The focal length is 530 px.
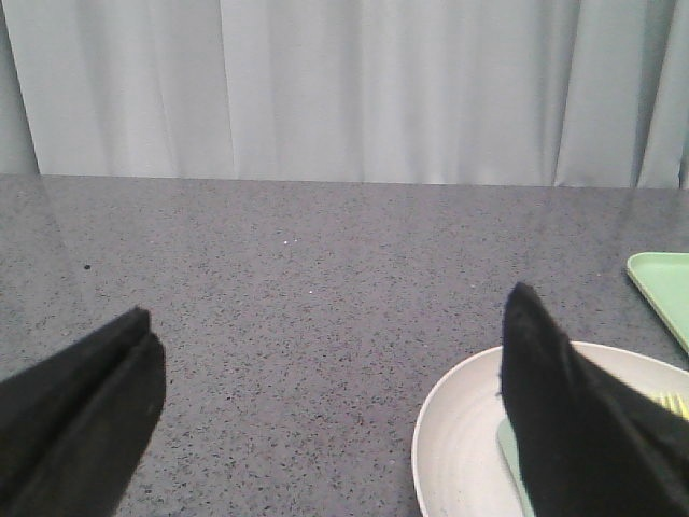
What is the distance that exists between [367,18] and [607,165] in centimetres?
37.2

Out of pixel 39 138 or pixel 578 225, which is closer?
pixel 578 225

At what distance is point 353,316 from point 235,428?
0.149m

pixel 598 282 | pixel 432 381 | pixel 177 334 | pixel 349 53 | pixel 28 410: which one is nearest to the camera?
pixel 28 410

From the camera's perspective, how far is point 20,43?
2.297 feet

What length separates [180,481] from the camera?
1.053 ft

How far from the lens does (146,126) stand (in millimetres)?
740

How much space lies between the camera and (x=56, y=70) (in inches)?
28.07

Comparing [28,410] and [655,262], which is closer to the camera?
[28,410]

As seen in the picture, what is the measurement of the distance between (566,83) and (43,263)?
646 mm

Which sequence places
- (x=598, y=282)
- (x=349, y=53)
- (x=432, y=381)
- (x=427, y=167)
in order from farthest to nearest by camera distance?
1. (x=427, y=167)
2. (x=349, y=53)
3. (x=598, y=282)
4. (x=432, y=381)

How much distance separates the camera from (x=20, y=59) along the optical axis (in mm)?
711

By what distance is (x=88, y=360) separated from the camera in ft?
0.258

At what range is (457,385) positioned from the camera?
0.356 metres

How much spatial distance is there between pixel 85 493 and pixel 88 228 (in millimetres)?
612

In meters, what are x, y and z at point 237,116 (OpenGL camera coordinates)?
(-0.148, 0.161, -0.723)

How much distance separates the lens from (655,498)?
65 mm

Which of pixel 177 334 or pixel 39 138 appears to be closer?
pixel 177 334

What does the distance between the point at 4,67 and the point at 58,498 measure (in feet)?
2.674

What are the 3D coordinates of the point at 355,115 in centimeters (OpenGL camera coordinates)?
(1.4, 16.0, -71.3)

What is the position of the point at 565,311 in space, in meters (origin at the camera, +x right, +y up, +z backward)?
(0.195, -0.068, -0.471)

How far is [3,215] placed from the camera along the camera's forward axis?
0.662 m

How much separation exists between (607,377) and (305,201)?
2.037 feet
